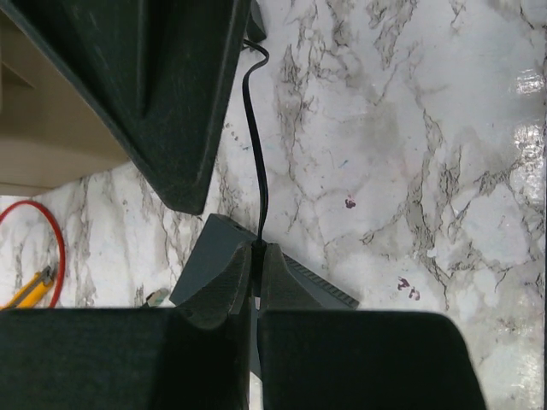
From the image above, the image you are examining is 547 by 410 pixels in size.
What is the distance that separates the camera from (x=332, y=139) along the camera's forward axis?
0.999ft

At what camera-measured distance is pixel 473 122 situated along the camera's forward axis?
0.844 ft

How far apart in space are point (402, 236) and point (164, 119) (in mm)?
227

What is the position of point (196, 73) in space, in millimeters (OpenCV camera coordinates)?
(-22, -37, 91)

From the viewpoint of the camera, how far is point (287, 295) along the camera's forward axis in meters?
0.087

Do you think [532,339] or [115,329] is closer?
[115,329]

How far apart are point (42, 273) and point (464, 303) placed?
0.499 m

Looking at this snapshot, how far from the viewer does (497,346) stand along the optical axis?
240 millimetres

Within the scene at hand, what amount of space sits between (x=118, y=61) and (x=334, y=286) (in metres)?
0.248

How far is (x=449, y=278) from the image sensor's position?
0.839 ft

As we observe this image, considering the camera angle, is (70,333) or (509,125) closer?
(70,333)

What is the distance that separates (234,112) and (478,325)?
0.951 ft

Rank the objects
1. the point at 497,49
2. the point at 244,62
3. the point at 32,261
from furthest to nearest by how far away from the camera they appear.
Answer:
the point at 32,261
the point at 244,62
the point at 497,49

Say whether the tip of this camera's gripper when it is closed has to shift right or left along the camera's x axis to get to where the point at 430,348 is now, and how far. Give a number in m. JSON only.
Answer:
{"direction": "right", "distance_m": 0.021}

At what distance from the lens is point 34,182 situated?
0.408 m

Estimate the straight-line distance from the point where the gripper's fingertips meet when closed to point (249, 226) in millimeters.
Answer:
185

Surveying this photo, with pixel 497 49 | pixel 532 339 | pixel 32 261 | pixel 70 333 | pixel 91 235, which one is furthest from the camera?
pixel 32 261

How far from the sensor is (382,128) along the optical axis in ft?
0.939

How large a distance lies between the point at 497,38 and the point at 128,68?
284 mm

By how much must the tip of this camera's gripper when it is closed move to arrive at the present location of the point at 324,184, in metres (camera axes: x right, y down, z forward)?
(0.050, -0.042, 0.155)

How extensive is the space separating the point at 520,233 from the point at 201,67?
25.3cm

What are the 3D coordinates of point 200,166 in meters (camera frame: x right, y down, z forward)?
(-0.024, -0.013, 0.104)

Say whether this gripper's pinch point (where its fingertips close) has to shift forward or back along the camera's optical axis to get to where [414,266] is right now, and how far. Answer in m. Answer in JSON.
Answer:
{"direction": "forward", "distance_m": 0.118}

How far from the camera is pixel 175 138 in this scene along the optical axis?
9.9 cm

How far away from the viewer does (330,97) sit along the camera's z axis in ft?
1.011

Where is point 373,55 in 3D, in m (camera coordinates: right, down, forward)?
(0.086, -0.136, 0.295)
